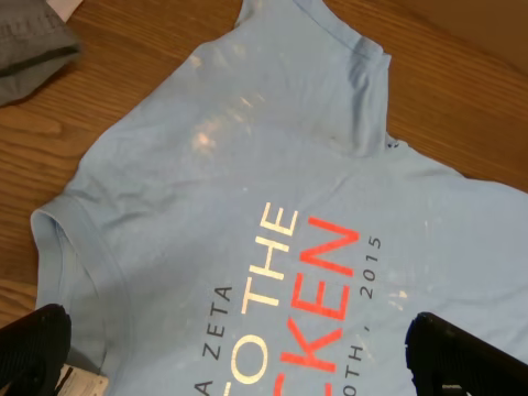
In gripper-forward terms, how far away is the shirt at (255,234) from the tips?
a. 396 millimeters
b. 99 millimeters
c. 198 millimeters
d. 794 millimeters
c.
Is the shirt at (255,234) on the left or right of the gripper as seen in the photo?
a. right
b. left
a.
